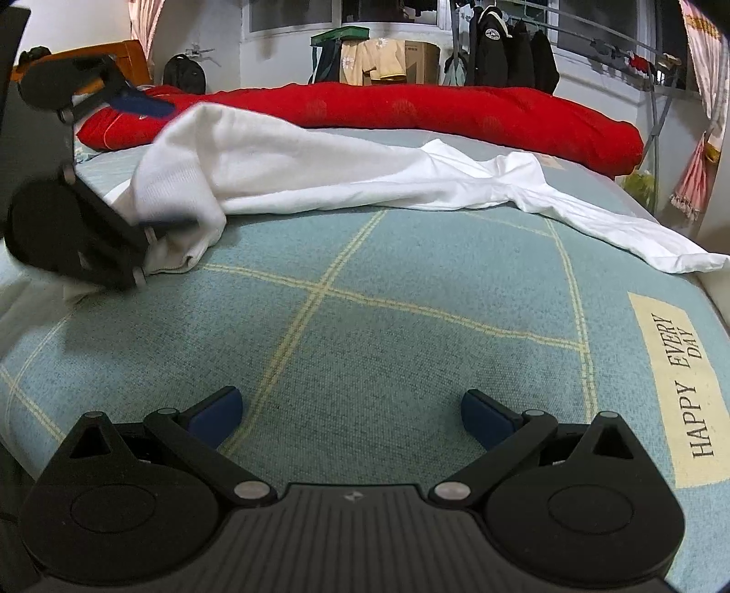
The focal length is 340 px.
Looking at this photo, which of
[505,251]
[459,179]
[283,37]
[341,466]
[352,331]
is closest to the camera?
[341,466]

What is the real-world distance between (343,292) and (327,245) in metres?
0.055

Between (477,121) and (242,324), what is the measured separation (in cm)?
68.9

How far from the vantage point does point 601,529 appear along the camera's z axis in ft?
0.123

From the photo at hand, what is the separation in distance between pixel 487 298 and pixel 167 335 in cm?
18.3

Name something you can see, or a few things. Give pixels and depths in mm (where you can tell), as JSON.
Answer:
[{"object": "long red quilt", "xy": [410, 110], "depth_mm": 628}, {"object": "bed", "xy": [365, 329], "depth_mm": 170}, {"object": "white garment", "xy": [319, 169], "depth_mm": 275}, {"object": "cream label", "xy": [680, 388]}]

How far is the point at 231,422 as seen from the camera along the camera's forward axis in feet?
0.389

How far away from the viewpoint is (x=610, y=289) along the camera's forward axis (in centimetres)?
20.3

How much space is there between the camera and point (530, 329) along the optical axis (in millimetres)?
171

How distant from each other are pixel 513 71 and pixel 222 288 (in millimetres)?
1949

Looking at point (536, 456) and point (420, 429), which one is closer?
point (536, 456)

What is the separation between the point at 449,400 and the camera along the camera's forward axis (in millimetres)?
137

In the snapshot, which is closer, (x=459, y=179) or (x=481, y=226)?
(x=481, y=226)

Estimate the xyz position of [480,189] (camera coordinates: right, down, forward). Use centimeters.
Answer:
(12.4, -12.2, 30.1)

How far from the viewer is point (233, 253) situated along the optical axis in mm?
222

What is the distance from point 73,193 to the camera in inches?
4.35

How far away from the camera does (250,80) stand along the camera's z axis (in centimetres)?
213.8

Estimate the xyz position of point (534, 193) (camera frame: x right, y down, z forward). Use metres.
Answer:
(0.199, -0.133, 0.321)
